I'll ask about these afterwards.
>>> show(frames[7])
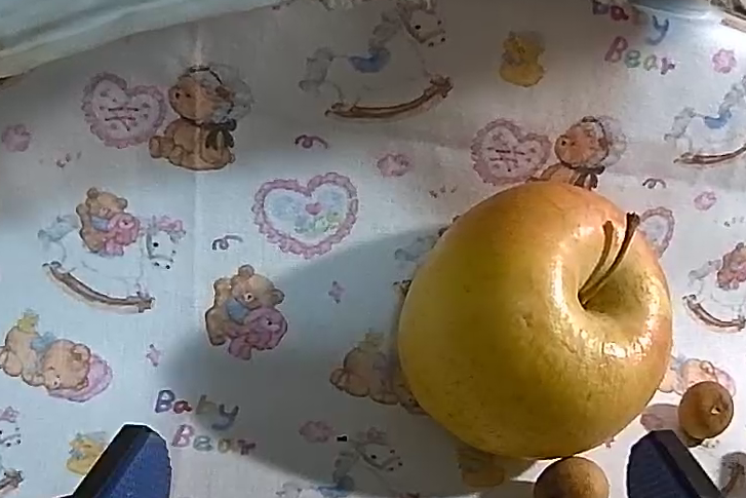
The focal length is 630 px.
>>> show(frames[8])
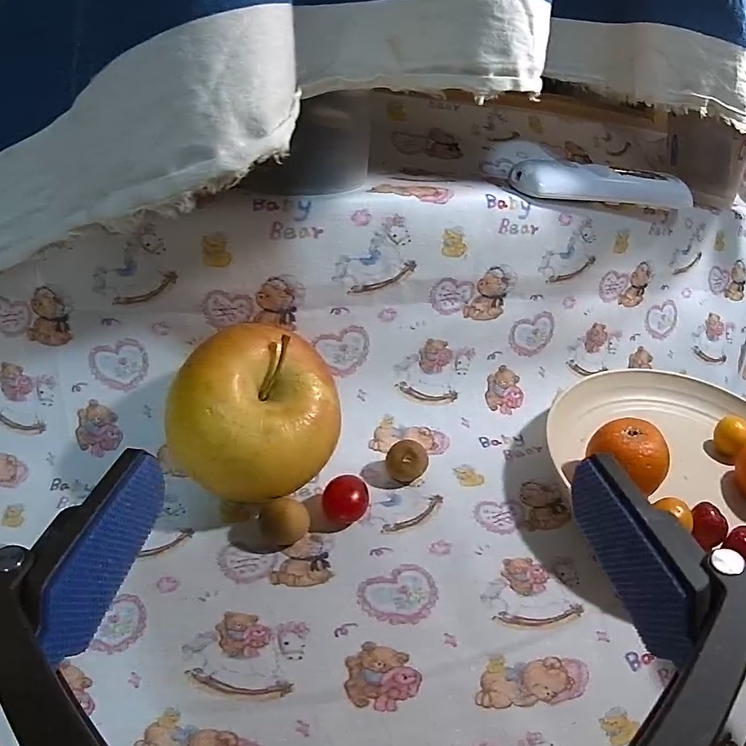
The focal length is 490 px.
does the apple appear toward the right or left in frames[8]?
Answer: left
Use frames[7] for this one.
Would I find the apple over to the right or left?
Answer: right
